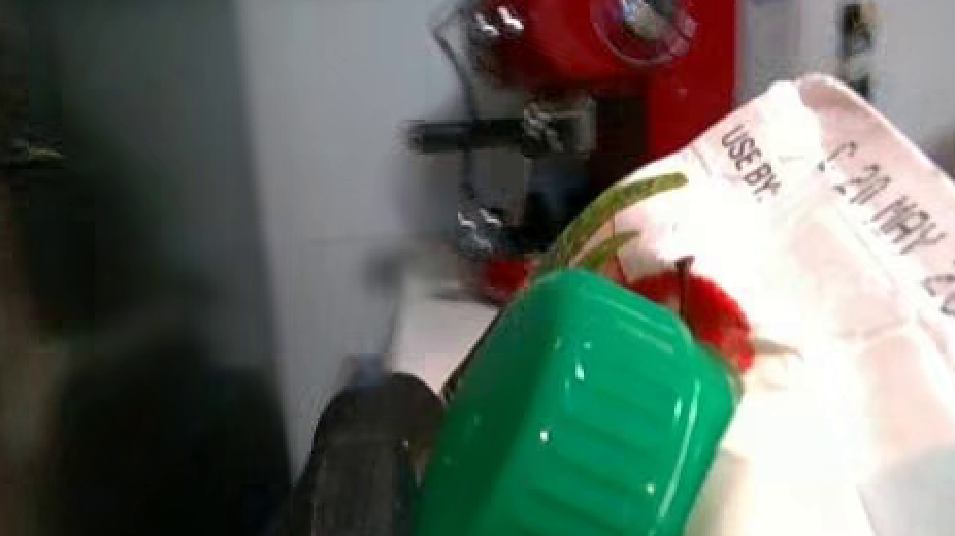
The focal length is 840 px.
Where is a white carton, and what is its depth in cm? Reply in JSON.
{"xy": [838, 444], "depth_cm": 6.5}
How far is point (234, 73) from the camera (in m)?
0.794
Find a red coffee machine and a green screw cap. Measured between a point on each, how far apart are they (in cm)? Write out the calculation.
Red coffee machine: at (630, 29), depth ≈ 61.9 cm
Green screw cap: at (570, 436), depth ≈ 6.1 cm
Gap across the image ≈ 26.1 cm
Depth gap = 61.9 − 6.1 = 55.8 cm
Total distance = √(gap across the image² + depth gap²) = √(26.1² + 55.8²) = 61.6 cm
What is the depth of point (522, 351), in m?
0.067
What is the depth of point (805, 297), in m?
0.072
